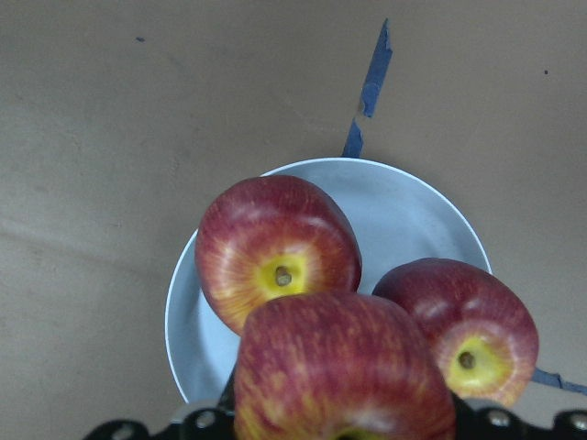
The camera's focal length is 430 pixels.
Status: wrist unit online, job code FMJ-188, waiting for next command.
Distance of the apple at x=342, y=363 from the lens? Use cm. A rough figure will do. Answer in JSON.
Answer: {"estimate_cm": 10}
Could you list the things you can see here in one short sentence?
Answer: I can see three red apples, a pale blue plate, strips of blue tape, a brownish-grey surface and dark gripper parts at the bottom edge.
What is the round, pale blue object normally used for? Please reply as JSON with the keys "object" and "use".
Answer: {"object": "plate", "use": "holding or serving food"}
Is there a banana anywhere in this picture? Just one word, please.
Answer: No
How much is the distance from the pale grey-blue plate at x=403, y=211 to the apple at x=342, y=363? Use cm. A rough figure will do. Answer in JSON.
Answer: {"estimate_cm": 15}
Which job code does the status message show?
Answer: Job code FMJ-188
